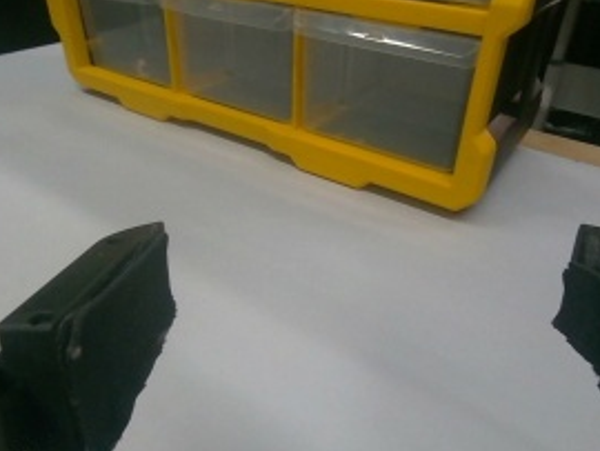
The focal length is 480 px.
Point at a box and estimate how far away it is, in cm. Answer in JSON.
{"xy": [387, 74], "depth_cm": 28.8}
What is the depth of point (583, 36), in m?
1.56
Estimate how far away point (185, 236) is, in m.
0.28
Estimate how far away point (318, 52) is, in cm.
30.6
